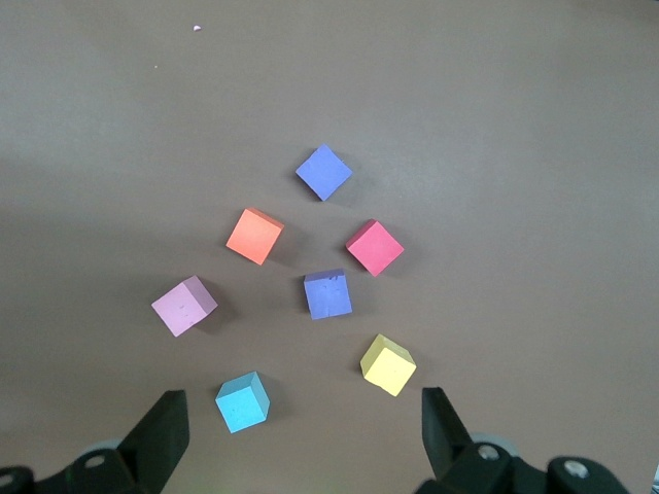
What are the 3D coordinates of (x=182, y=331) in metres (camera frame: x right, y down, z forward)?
(-0.221, 0.123, 0.588)

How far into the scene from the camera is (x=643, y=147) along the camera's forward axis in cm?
62.6

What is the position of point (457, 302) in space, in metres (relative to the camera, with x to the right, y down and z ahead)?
(0.207, 0.088, 0.654)

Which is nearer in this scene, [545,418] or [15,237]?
[15,237]

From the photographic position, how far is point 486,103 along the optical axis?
614mm

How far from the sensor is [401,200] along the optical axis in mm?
632

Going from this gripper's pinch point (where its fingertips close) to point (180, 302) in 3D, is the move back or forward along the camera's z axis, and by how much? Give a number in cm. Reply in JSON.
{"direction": "forward", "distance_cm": 41.9}

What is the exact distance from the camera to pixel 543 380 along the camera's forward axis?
674 millimetres

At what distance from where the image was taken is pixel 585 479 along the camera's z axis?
91mm

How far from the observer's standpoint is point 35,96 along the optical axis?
1.974ft

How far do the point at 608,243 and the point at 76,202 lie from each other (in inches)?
33.66

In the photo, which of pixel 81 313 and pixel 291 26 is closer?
pixel 291 26

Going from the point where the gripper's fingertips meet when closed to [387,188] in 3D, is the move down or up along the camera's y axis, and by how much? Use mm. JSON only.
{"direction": "up", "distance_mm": 154}

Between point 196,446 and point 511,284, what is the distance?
0.60m

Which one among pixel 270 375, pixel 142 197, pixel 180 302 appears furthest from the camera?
pixel 270 375

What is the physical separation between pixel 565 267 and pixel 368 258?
33.7 centimetres

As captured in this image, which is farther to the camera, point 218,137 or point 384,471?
point 384,471

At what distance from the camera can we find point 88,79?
600 mm

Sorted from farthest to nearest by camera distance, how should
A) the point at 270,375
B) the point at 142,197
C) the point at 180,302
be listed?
the point at 270,375 → the point at 142,197 → the point at 180,302

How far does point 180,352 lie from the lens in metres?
0.66

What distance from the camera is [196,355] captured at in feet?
2.16

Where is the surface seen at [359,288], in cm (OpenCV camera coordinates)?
(4.6, 6.5, 65.0)

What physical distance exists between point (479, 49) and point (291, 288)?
0.47 m

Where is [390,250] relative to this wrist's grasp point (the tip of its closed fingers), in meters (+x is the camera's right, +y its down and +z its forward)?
(0.097, -0.057, 0.420)

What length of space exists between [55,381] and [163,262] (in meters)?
0.28

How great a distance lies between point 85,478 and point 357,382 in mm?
606

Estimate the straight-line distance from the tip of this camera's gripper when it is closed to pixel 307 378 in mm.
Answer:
528
